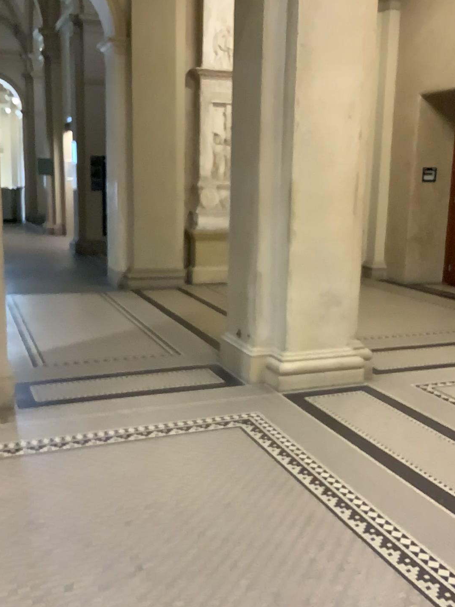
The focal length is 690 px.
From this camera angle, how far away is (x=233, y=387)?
194 inches

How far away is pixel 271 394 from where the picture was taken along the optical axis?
482cm

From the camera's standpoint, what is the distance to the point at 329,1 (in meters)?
4.75

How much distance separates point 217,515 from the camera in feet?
10.2

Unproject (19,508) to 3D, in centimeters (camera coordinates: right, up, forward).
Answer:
(-95, -94, 315)

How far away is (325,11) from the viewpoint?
15.5 ft

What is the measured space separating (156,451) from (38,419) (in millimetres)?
878

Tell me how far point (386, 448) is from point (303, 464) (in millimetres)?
540

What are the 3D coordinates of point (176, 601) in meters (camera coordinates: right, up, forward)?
(-0.19, -1.07, 2.49)

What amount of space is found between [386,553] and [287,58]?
3.27m

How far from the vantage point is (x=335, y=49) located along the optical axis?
15.8ft

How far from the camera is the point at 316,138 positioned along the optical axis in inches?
192

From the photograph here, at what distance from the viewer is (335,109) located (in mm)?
4839

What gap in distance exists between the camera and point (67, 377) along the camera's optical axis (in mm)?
4918

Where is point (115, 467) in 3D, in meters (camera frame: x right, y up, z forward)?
(-0.59, -0.86, 3.61)

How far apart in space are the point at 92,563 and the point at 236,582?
579 mm
